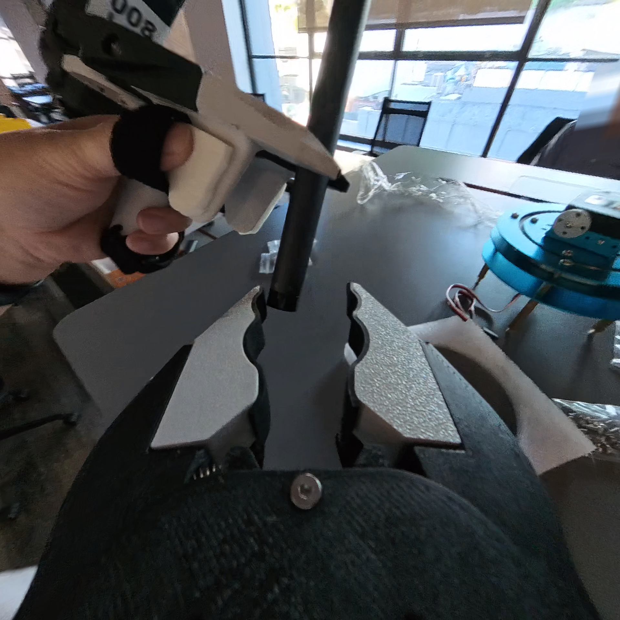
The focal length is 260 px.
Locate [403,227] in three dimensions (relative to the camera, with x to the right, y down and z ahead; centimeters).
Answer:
(13.3, -11.8, 37.0)

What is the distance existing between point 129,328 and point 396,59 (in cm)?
401.6

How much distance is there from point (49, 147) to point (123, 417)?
126mm

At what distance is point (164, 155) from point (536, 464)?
10.08 inches

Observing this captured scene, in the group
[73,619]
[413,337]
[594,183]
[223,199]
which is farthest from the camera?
[594,183]

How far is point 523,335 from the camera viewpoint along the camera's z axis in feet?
0.762

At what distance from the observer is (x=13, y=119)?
2425 mm

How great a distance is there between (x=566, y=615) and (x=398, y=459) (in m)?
0.032

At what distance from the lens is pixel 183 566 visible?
0.041m

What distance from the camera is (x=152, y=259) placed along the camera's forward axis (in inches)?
6.53

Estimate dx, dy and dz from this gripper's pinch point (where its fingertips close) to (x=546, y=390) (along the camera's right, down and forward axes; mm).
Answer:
(180, 74, 43)

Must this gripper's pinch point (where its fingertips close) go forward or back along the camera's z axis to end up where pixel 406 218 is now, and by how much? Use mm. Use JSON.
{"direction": "forward", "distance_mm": 234}

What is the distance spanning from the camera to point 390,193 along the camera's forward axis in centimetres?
44.5

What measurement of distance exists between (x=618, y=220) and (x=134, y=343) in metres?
0.380

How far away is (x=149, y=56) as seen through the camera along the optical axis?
10.1cm

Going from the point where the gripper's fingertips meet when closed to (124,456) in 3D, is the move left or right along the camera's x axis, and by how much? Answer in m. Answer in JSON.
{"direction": "left", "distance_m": 0.041}

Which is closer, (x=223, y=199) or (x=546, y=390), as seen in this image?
(x=223, y=199)

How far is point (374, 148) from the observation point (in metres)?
2.451

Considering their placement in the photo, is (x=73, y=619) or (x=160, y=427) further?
(x=160, y=427)

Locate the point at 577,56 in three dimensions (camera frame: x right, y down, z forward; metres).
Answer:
(2.221, -2.106, 2.157)

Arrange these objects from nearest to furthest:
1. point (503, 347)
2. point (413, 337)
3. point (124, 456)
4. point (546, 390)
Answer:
point (124, 456) < point (413, 337) < point (546, 390) < point (503, 347)

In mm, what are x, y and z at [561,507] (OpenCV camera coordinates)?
(143, 112, 148)

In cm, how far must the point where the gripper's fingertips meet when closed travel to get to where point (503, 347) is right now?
18.9

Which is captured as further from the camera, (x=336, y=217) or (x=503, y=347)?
(x=336, y=217)

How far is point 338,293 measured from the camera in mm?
277

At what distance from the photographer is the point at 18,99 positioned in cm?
418.2

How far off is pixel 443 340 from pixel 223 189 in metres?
0.199
